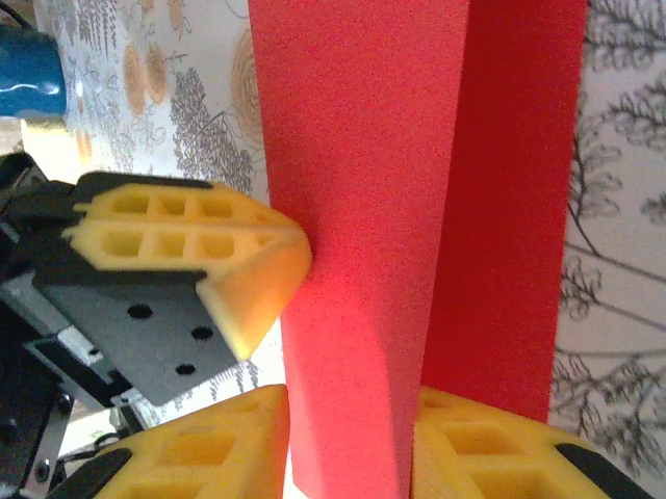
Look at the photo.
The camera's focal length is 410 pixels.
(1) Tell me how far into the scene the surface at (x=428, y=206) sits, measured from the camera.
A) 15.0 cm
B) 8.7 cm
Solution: B
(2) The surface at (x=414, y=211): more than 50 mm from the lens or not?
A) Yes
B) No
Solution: A
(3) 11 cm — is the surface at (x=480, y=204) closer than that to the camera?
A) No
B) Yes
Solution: B
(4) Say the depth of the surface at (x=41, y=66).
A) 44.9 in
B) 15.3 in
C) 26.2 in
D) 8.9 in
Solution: B
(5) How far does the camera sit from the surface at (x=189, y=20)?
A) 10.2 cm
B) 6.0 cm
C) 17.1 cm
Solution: C
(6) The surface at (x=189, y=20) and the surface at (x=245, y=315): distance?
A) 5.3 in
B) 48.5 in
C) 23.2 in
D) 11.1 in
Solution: A
